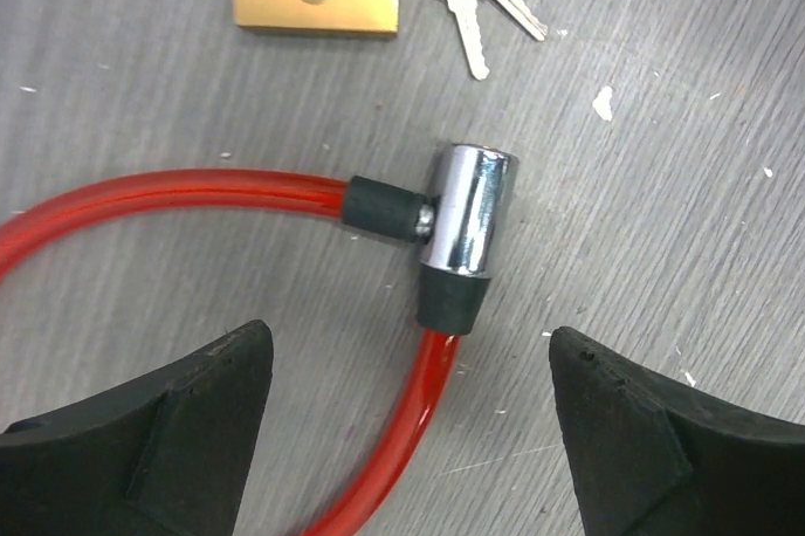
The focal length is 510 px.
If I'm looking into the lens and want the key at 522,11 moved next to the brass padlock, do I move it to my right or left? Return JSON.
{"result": "right"}
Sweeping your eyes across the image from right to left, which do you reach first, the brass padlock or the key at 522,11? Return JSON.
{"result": "the key"}
